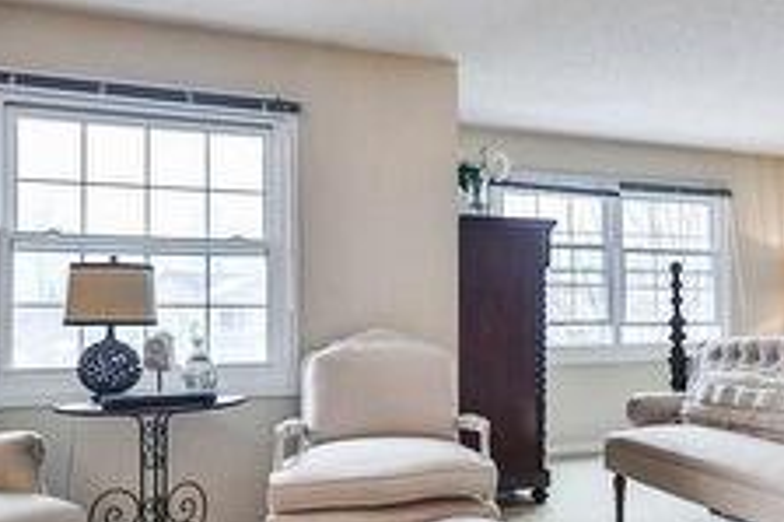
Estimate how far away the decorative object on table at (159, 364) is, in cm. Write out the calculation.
Endpoints: (158, 328), (159, 394)
Real size ≈ 26.0 cm
Size in pixels = √((159 − 158)² + (394 − 328)²) = 66 px
Focal length ≈ 820 px
Distance = focal length × real size / size in pixels = 820 × 26.0 / 66 = 323.0 cm
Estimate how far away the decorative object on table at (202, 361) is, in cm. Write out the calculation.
Endpoints: (200, 337), (200, 391)
Real size ≈ 21.8 cm
Size in pixels = 391 − 337 = 54 px
Distance = focal length × real size / size in pixels = 820 × 21.8 / 54 = 331.0 cm
